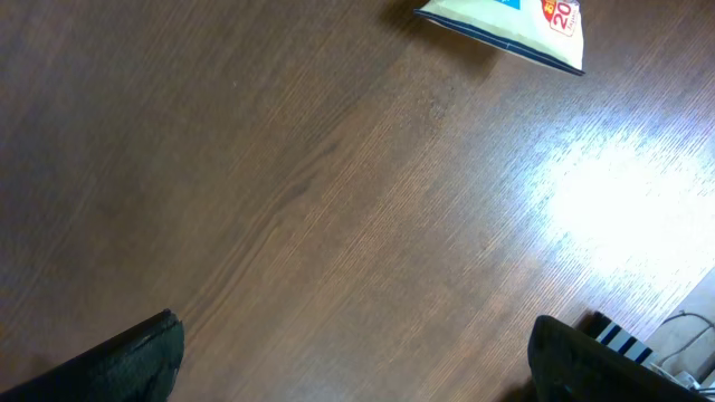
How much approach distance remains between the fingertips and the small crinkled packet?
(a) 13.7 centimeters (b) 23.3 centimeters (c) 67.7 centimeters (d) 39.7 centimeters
b
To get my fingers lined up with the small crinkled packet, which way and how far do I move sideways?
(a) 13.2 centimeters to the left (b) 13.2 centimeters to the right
b
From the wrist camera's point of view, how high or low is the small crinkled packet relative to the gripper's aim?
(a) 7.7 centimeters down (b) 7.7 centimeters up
b
